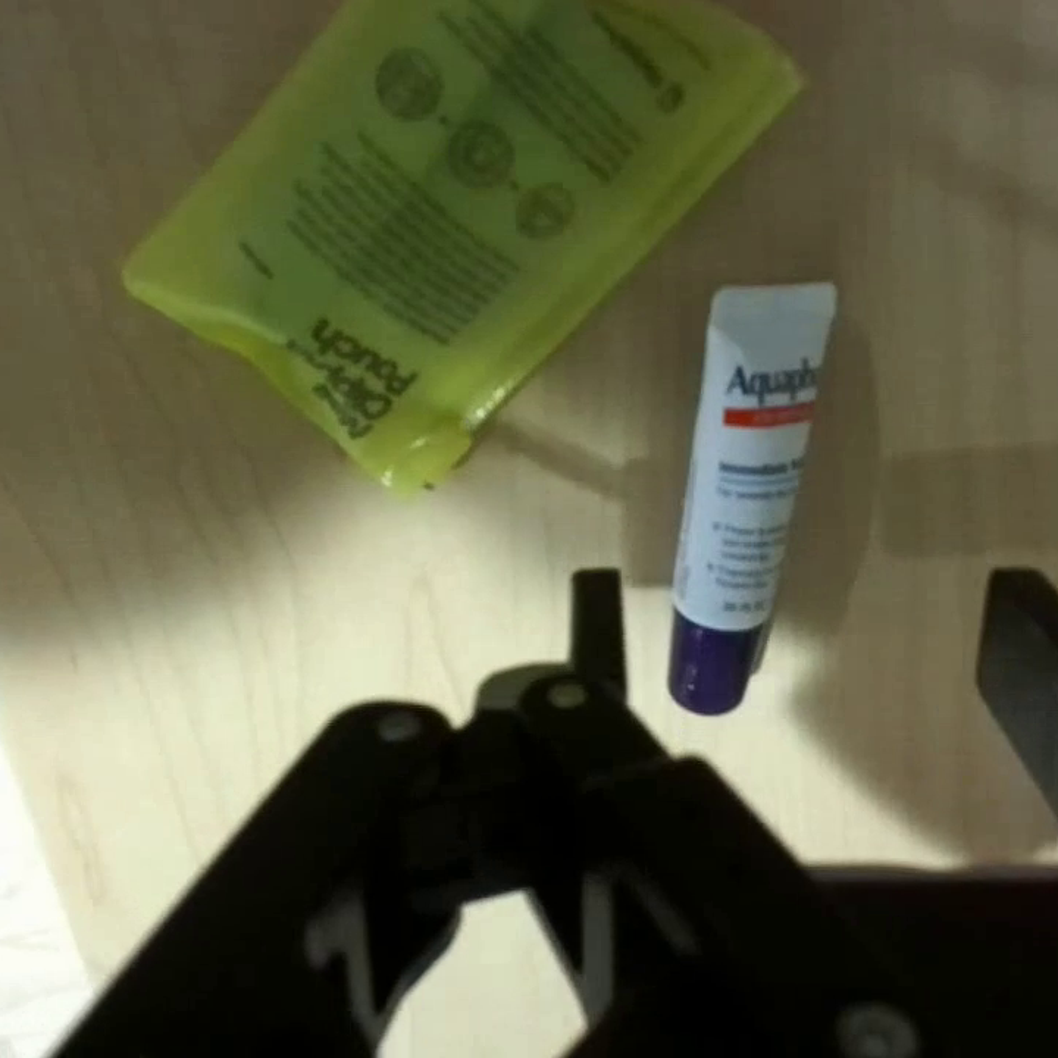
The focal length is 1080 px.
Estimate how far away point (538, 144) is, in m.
0.162
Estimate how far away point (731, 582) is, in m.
0.197
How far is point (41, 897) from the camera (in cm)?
33.6
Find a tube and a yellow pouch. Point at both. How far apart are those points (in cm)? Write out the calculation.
Tube: at (769, 321), depth ≈ 17.9 cm
Yellow pouch: at (488, 137), depth ≈ 16.0 cm
Difference across the image ≈ 5.0 cm
Depth difference = 17.9 − 16.0 = 1.9 cm
Total distance = √(difference across the image² + depth difference²) = √(5.0² + 1.9²) = 5.3 cm
